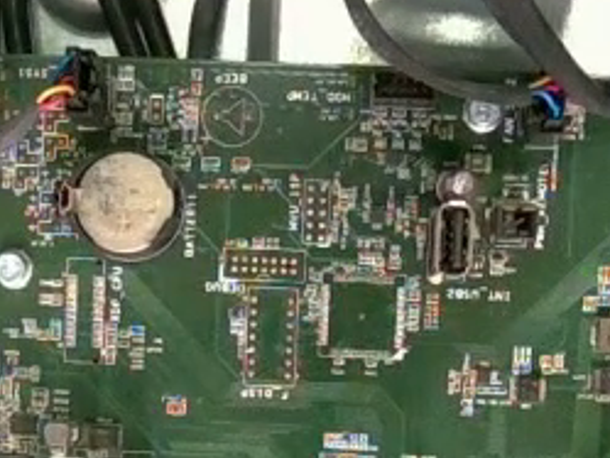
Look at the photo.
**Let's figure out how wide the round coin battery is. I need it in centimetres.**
Approx. 2.1 cm.

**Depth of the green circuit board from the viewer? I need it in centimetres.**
Approx. 19.9 cm.

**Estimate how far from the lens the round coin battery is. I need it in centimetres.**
Approx. 19.3 cm.

